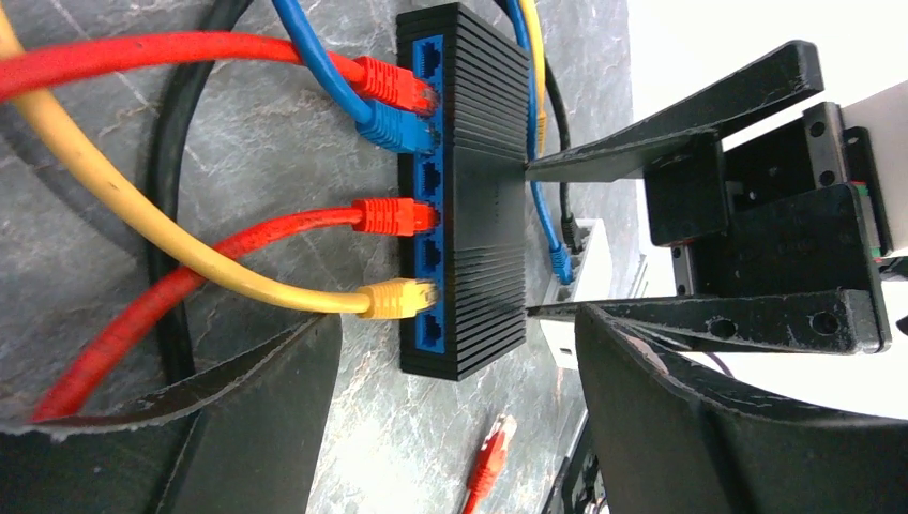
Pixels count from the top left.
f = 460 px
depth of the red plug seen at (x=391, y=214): 15.6 centimetres
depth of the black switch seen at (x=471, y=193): 18.2 centimetres
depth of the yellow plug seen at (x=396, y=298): 15.5 centimetres
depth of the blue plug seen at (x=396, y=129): 15.3 centimetres
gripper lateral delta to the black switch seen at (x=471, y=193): Right: 0.6 centimetres
